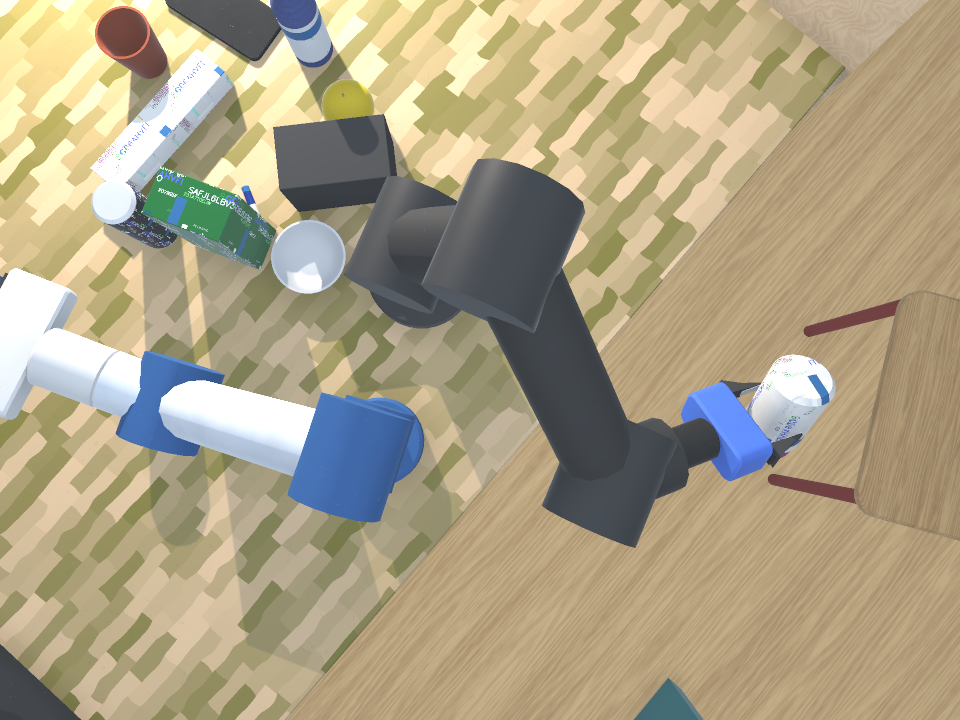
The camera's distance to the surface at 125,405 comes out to 784mm.
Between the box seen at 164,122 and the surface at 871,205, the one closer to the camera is the box seen at 164,122.
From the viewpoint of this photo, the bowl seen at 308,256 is 1004mm away.
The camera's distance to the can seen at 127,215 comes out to 879mm.
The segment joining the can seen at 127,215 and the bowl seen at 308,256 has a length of 224mm.
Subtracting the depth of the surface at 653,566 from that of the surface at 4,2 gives -788mm.
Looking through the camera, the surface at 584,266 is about 1006mm away.
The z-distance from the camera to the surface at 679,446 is 770mm.
